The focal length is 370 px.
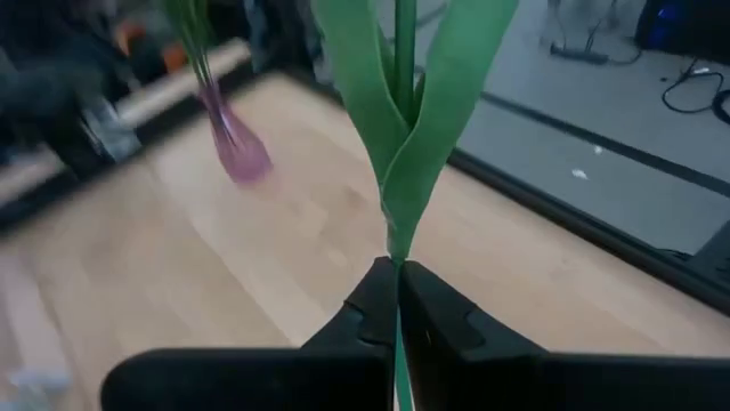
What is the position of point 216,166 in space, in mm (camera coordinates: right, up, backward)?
(-236, 68, -583)

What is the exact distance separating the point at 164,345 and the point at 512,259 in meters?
0.40

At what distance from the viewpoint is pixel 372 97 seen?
0.316ft

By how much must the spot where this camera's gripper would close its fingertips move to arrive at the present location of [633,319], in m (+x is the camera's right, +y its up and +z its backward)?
(0.247, -0.087, -0.242)

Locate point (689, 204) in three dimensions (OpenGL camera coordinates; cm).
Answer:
(121.6, 1.5, -137.2)

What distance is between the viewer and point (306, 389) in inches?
1.40

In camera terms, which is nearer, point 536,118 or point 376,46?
point 376,46

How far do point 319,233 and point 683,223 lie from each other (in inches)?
58.67

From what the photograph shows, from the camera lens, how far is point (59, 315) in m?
0.45

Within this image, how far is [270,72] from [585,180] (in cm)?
135.4

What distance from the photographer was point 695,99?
1.69m

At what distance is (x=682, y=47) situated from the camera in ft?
6.13

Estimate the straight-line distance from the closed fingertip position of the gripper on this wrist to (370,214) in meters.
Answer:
0.37

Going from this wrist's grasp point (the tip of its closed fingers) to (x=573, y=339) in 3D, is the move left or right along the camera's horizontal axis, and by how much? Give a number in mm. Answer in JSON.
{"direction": "right", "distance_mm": 187}

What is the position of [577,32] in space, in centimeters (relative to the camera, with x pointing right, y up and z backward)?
(125.9, 104.6, -217.1)

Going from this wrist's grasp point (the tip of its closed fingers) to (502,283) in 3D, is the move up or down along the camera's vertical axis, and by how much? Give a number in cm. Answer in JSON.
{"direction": "down", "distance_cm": 6.1}

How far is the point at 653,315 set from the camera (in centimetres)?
35.1

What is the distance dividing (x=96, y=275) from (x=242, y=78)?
435 millimetres

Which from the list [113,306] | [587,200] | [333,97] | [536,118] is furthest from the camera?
[536,118]

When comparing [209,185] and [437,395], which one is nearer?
[437,395]

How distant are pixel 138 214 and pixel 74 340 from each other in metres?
0.19

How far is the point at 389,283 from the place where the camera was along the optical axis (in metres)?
0.09

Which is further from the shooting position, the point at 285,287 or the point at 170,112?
the point at 170,112

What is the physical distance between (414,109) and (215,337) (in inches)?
15.37

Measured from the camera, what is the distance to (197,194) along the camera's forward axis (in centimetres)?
54.8

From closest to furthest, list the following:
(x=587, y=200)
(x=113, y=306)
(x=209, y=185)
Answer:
1. (x=113, y=306)
2. (x=209, y=185)
3. (x=587, y=200)

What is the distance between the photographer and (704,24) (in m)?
1.75
